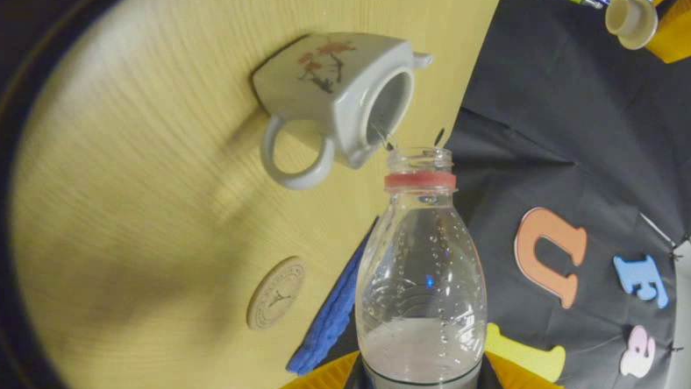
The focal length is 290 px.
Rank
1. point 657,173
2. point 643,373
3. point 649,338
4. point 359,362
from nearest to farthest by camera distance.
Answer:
point 359,362 < point 643,373 < point 649,338 < point 657,173

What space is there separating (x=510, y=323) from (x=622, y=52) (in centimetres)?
112.2

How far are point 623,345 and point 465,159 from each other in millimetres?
1036

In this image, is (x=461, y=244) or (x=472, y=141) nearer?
(x=461, y=244)

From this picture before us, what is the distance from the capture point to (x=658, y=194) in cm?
71.0

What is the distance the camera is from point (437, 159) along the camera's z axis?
107 mm

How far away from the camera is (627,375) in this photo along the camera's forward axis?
40.0 cm

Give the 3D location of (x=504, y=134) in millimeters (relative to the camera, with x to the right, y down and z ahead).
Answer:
(633, -306, 1012)

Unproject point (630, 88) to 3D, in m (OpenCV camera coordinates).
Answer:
(0.952, -0.519, 0.549)

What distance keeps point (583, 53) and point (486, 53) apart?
0.37 metres

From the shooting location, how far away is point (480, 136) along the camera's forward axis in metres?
1.01

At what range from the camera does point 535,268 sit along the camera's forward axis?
68.3 cm

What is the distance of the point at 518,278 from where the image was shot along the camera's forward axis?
665 millimetres

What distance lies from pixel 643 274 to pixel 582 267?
1.572ft

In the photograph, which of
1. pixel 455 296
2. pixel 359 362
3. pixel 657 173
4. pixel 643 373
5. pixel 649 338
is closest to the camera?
pixel 455 296

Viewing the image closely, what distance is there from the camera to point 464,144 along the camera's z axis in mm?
982

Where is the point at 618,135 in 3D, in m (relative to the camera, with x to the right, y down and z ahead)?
(1.058, -0.342, 0.721)

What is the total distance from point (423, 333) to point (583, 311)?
947 mm

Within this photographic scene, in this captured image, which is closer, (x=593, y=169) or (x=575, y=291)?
(x=575, y=291)

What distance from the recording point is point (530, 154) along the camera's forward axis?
0.97 metres

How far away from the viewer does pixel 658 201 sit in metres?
0.73

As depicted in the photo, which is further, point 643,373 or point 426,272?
point 643,373

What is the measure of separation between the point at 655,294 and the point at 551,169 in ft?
2.87
